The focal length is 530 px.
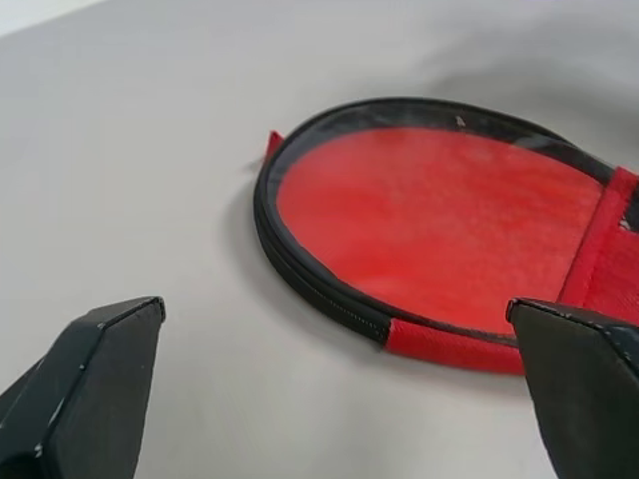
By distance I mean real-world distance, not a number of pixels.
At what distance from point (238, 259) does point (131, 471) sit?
168 mm

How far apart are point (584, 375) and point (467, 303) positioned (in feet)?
0.422

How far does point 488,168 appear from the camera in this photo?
28.5 cm

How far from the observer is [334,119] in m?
0.308

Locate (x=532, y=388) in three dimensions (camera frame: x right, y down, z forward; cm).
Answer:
(3.9, 2.7, 9.6)

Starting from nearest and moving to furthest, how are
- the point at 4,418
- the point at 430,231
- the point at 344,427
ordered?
the point at 4,418 < the point at 344,427 < the point at 430,231

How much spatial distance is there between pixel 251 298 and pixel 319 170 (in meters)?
0.082

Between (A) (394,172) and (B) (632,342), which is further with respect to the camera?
(A) (394,172)

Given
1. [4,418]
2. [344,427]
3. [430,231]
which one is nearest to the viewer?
[4,418]

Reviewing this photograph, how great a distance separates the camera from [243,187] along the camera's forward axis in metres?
0.292

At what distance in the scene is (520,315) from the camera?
0.104 m

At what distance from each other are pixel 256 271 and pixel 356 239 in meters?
0.048

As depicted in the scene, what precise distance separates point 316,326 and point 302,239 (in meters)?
0.038

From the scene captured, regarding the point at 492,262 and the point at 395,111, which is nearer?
the point at 492,262

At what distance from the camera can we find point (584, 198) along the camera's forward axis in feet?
0.880

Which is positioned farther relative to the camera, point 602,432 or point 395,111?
point 395,111

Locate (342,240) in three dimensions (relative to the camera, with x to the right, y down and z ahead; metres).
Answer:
(0.010, 0.001, 0.229)

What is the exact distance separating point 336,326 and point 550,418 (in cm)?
13.3

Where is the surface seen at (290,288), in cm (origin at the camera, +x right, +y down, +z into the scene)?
(-1.3, 2.2, 23.3)

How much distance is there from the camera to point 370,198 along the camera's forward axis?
25.9cm

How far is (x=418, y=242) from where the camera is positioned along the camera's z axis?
0.772ft

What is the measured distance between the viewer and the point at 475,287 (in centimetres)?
21.4

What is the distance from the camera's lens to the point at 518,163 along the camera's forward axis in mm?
290
